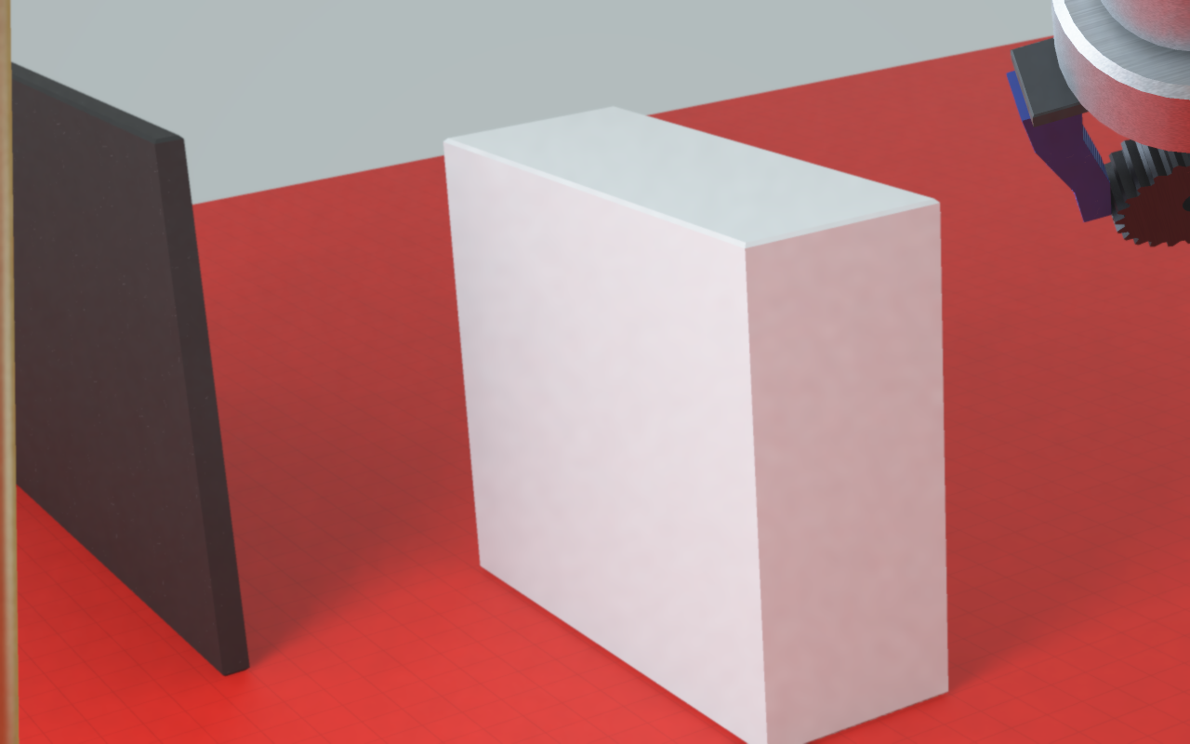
quick check: the surface at column 1046, row 99 or the surface at column 1095, row 133 closer to cam?
Answer: the surface at column 1046, row 99
What is the depth value of the surface at column 821, row 473?
Answer: 229 centimetres
how far away is the surface at column 131, row 295 from the camera in this shot
Answer: 259 centimetres
Estimate the real-world distance between the surface at column 52, row 154 and the surface at column 131, row 295.
Answer: 25 centimetres
distance from camera to the surface at column 947, row 586?
Answer: 272 centimetres
Checking: how far is the surface at column 1095, row 133 from the surface at column 820, row 163?
Answer: 59 centimetres
Pick the nearer of the surface at column 820, row 163 and the surface at column 52, row 154.
Answer: the surface at column 52, row 154
What is the Euclidean distance between the surface at column 1046, row 99 and the surface at column 821, row 473?
Answer: 171 centimetres
